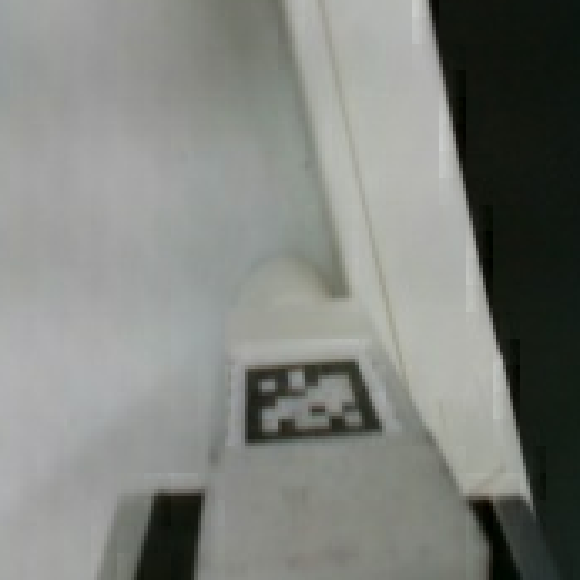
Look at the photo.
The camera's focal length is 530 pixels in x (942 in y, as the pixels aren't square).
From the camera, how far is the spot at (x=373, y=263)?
Approx. 0.116 meters
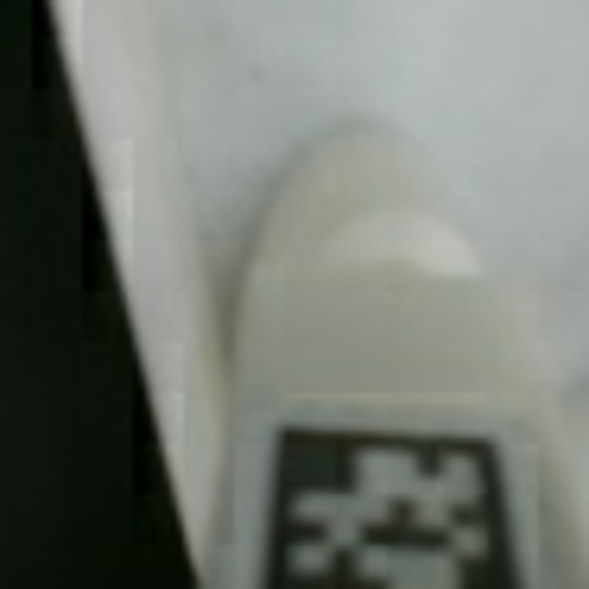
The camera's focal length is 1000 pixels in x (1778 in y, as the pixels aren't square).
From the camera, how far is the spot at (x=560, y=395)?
Approx. 0.153 meters
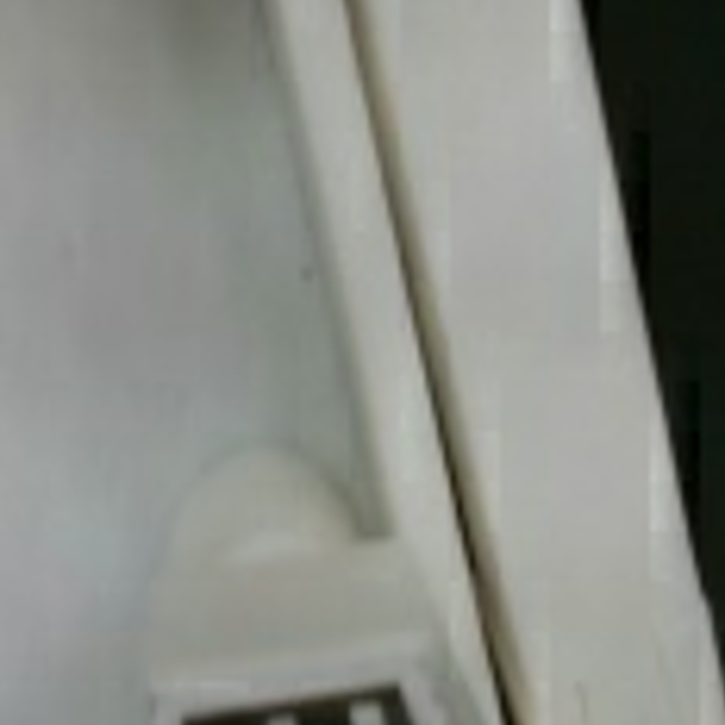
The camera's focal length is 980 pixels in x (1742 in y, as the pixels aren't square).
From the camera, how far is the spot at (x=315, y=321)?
Approx. 0.134 meters
